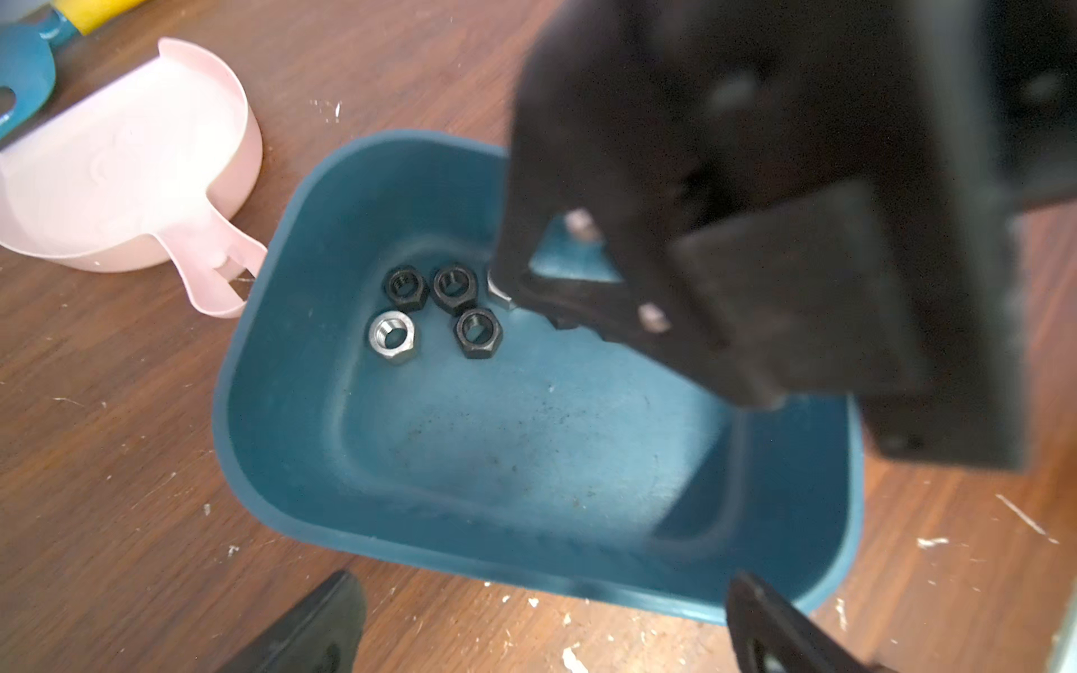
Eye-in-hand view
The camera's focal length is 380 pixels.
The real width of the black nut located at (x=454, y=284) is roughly 1.0 in.
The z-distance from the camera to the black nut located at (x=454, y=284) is 8.6 in.
